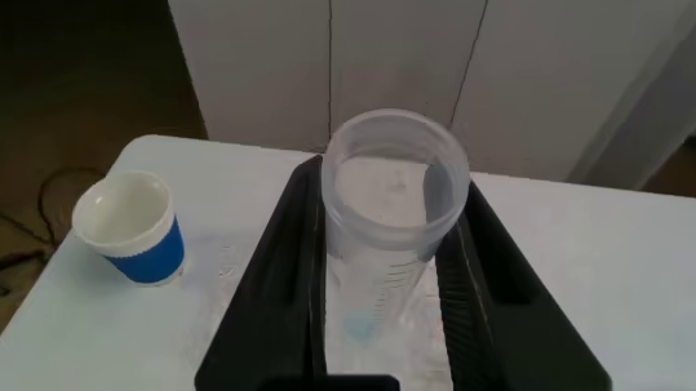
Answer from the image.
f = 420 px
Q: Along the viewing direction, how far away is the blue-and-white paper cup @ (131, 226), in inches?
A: About 13.2in.
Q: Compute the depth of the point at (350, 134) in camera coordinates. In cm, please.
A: Roughly 10.1cm from the viewpoint.
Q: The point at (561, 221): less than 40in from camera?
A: Yes.
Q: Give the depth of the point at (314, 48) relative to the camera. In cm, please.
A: I'd say 114.9cm.
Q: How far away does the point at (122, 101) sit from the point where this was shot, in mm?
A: Estimated at 1702mm.
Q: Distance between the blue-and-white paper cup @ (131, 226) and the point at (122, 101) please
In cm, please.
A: That's roughly 162.2cm.
